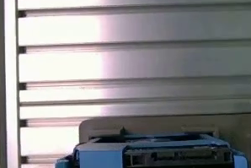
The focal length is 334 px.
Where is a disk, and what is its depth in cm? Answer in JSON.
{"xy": [151, 164], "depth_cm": 20.4}
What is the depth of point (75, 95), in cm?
36.0
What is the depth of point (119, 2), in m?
0.362
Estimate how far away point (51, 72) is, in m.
0.361
